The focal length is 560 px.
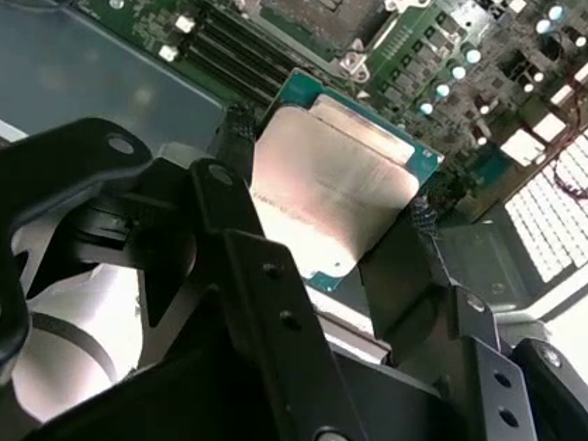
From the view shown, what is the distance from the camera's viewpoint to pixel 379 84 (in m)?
0.35

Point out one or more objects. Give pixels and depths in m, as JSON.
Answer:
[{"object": "cpu", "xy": [329, 183], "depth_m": 0.141}]

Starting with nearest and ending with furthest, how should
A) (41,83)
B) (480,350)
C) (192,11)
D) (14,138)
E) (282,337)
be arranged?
(282,337) < (480,350) < (14,138) < (41,83) < (192,11)

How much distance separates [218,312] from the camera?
0.278ft

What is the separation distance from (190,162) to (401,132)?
0.05 meters

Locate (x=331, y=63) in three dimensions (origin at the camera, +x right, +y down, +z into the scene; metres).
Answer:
(0.023, -0.096, 0.343)

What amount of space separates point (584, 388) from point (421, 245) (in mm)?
46

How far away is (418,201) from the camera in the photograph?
0.485 feet

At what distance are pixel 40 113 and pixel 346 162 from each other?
155mm

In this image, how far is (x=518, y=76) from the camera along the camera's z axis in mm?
344

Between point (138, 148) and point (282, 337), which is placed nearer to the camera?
point (282, 337)

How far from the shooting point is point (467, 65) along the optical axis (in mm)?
342

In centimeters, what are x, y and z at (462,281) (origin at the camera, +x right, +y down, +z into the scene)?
(9.3, 3.4, 31.1)

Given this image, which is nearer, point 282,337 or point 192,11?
point 282,337

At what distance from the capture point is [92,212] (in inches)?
3.84

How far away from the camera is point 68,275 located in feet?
0.33

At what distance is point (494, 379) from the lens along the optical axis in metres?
0.09

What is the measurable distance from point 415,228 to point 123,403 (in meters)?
0.09
